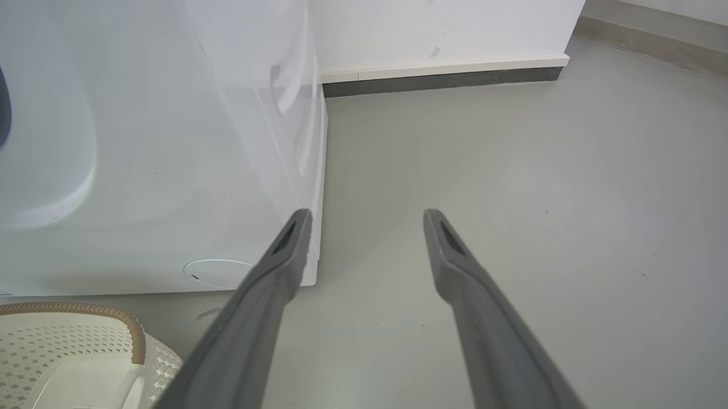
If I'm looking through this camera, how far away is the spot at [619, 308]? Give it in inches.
The distance from the camera to the spot at [619, 308] is 16.8 in.
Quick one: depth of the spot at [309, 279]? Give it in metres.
The spot at [309, 279] appears at a camera distance of 0.442 m.
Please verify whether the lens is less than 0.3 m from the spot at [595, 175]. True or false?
False.
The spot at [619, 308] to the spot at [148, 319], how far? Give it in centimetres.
The estimated distance from the spot at [148, 319] to the spot at [619, 308] is 76.3 cm.
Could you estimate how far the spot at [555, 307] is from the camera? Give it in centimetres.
The spot at [555, 307] appears at a camera distance of 43.6 cm.
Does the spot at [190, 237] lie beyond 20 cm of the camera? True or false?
True.
